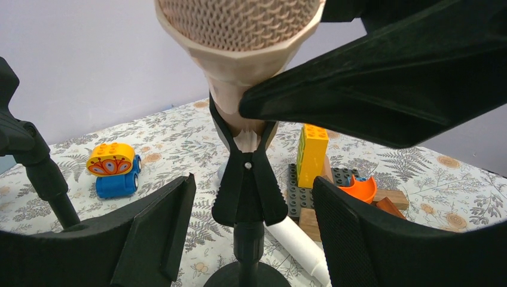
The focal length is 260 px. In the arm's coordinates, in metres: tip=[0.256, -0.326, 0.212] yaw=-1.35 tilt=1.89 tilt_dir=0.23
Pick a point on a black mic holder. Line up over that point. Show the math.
Black mic holder: pixel (246, 191)
Spot straight below the gripper: (250, 178)
Error right in the image: about -0.003 m
Error up in the image: about -0.022 m
Image right, in the arm's axes = (cos(yaw), sin(yaw)) = (cos(-1.35), sin(-1.35)) = (0.219, -0.976)
Image up, in the arm's axes = (-sin(yaw), cos(yaw)) = (0.976, 0.219)
Move = error right * image right + error up * image up = -0.003 * (0.219, -0.976) + (-0.022) * (0.976, 0.219) = (-0.022, -0.002) m
Target = tip + move = (0.256, -0.326) + (-0.022, -0.002) = (0.234, -0.328) m
Length of the move = sqrt((-0.022)^2 + (-0.002)^2) = 0.022 m
Already lined up (within 0.02 m)? 0.022 >= 0.02, so no
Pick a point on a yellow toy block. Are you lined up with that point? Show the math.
Yellow toy block: pixel (312, 154)
Spot straight below the gripper: (250, 178)
Error right in the image: about 0.094 m
Error up in the image: about 0.208 m
Image right, in the arm's axes = (cos(yaw), sin(yaw)) = (cos(-1.35), sin(-1.35)) = (0.219, -0.976)
Image up, in the arm's axes = (-sin(yaw), cos(yaw)) = (0.976, 0.219)
Move = error right * image right + error up * image up = 0.094 * (0.219, -0.976) + 0.208 * (0.976, 0.219) = (0.224, -0.046) m
Target = tip + move = (0.256, -0.326) + (0.224, -0.046) = (0.480, -0.372) m
Length of the move = sqrt(0.224^2 + (-0.046)^2) = 0.229 m
Lined up (within 0.02 m)? 0.229 >= 0.02, so no
